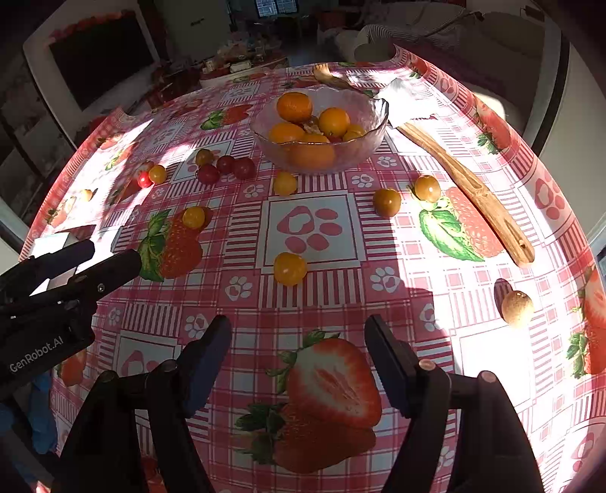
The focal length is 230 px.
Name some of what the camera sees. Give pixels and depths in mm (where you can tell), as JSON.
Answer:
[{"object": "pale round fruit", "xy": [517, 307]}, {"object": "long wooden fork", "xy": [470, 182], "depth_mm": 161}, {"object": "white napkin", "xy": [405, 101], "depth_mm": 202}, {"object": "glass bowl", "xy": [364, 114]}]

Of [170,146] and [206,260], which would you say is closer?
[206,260]

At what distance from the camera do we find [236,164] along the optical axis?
200 millimetres

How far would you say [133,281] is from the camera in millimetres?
172

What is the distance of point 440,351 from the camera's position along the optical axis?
0.113 metres

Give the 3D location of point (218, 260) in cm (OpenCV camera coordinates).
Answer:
(-5.9, 0.1, 16.8)

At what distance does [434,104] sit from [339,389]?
31.0 centimetres

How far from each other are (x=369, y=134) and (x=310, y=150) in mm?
47

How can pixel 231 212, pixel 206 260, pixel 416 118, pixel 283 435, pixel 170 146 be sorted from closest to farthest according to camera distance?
pixel 283 435, pixel 206 260, pixel 231 212, pixel 416 118, pixel 170 146

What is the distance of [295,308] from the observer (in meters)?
0.142

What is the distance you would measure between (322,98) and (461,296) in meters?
0.230

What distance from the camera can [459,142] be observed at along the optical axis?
202 mm

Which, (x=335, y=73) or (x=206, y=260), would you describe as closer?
(x=206, y=260)

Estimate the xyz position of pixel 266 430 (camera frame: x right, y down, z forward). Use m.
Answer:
(-0.018, 0.098, 0.106)

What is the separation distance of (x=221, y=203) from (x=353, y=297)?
141 mm

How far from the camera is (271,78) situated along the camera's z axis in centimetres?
38.9

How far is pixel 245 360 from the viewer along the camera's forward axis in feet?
0.424

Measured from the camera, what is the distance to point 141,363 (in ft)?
0.439
